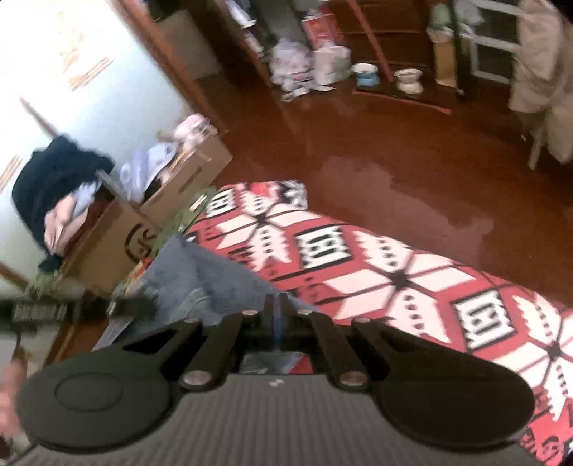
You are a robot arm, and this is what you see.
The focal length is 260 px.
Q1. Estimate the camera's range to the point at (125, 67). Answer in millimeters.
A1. 956 millimeters

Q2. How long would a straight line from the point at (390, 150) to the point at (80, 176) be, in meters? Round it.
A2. 1.17 meters

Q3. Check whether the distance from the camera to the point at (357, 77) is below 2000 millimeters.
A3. Yes

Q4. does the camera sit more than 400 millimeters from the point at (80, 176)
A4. Yes

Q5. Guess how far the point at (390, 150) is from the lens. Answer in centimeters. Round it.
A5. 88 centimeters

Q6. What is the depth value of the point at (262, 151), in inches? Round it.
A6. 47 inches

